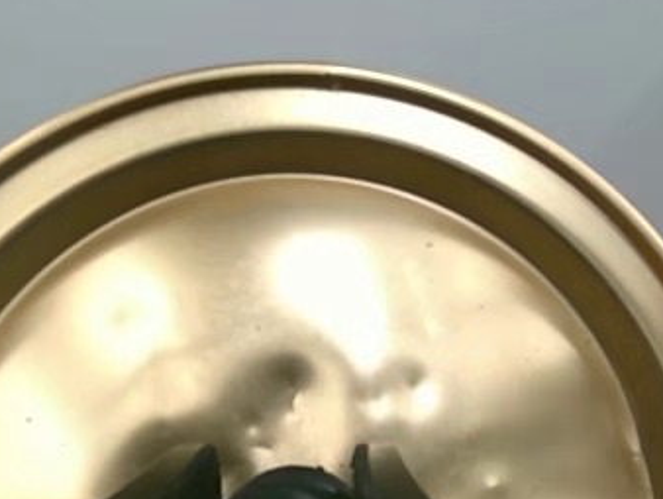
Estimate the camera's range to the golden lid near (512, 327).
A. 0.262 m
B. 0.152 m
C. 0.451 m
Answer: B
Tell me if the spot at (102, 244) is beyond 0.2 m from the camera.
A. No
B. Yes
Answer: A
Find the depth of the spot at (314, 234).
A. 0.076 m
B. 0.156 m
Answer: B
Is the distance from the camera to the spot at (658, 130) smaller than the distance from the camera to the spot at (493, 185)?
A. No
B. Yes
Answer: A
